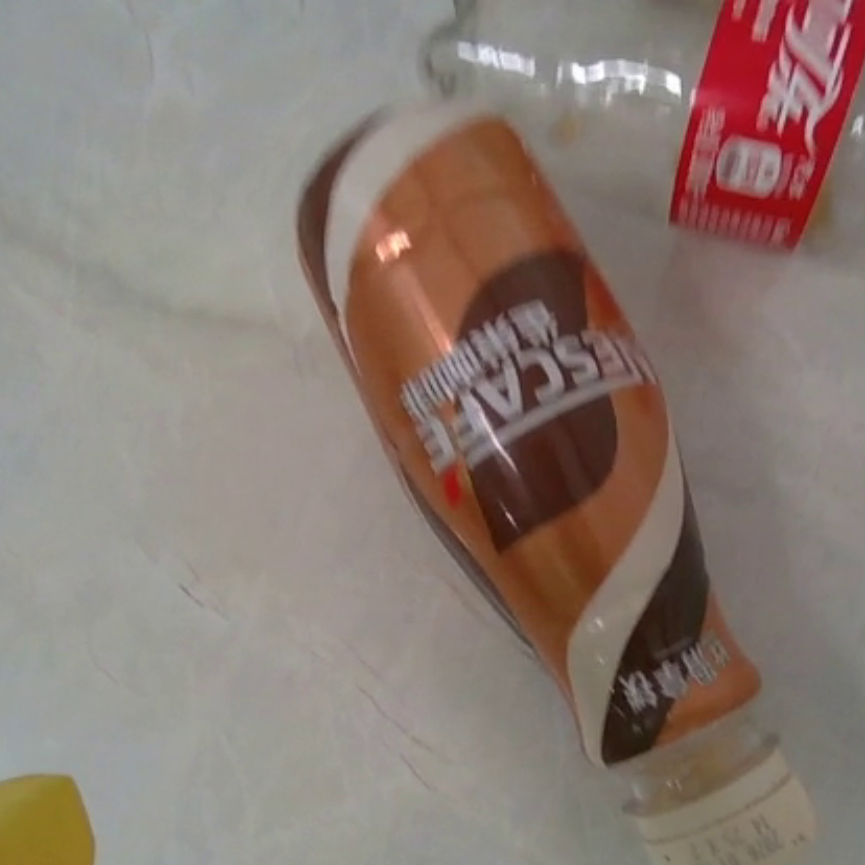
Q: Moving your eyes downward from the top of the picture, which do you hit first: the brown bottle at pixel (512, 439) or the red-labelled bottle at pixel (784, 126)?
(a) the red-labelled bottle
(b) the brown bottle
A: (a) the red-labelled bottle
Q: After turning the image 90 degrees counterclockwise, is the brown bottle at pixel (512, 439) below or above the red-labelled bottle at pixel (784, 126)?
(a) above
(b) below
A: (b) below
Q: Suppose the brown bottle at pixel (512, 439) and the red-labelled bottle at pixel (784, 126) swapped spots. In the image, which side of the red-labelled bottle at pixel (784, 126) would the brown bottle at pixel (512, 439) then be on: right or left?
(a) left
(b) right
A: (b) right
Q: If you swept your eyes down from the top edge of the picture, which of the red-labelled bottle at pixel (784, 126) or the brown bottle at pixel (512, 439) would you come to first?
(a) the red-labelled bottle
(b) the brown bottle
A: (a) the red-labelled bottle
